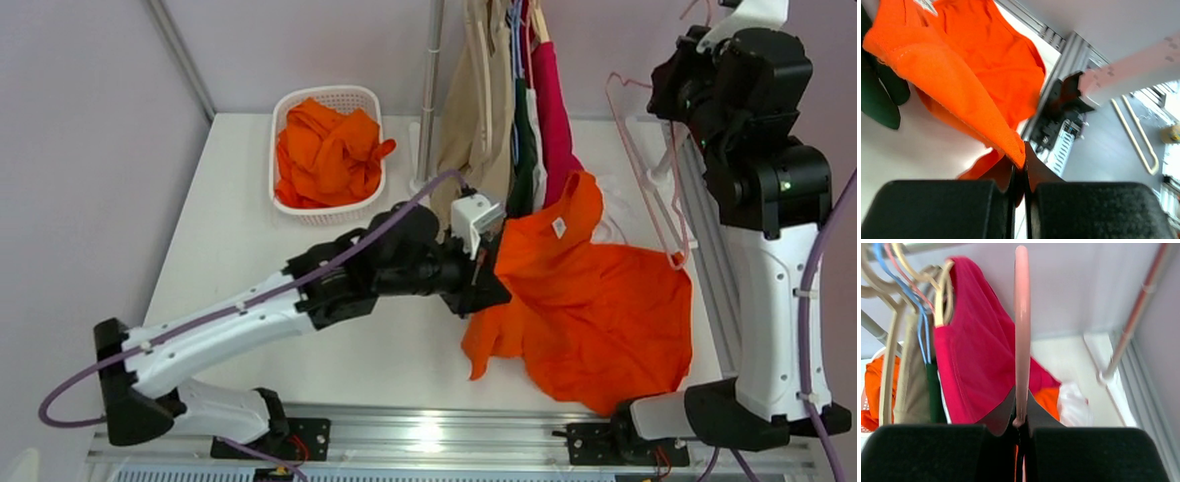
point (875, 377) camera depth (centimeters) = 65
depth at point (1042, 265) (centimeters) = 52
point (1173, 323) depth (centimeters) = 51
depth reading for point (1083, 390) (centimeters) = 64
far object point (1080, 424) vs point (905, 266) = point (1080, 424)
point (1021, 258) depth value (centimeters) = 8
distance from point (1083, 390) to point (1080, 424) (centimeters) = 12
